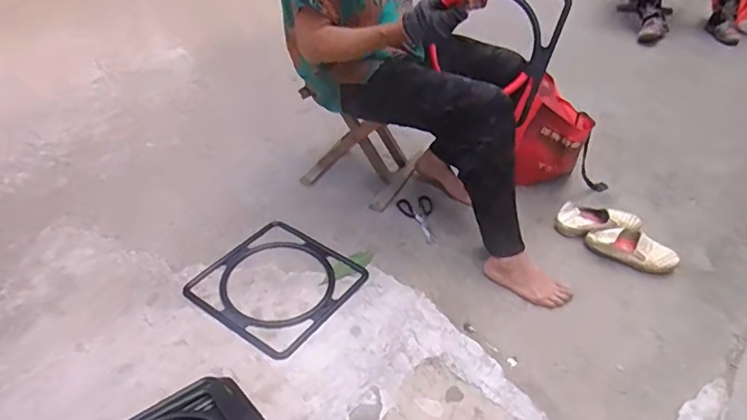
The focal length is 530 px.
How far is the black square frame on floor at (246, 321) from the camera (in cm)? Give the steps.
Edges: (183, 294), (368, 273)
Real size parallel to the image plane ≈ 44.9 cm
Size in pixels = sqrt((368 - 183)^2 + (294 - 273)^2) = 186 px
Depth = focal length * real size / size in pixels = 530 * 44.9 / 186 = 127.9 cm
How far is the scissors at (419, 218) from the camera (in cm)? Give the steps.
Edges: (398, 199), (435, 242)
Real size parallel to the image plane ≈ 15.4 cm
Size in pixels = sqrt((435 - 398)^2 + (242 - 199)^2) = 57 px
Depth = focal length * real size / size in pixels = 530 * 15.4 / 57 = 143.2 cm
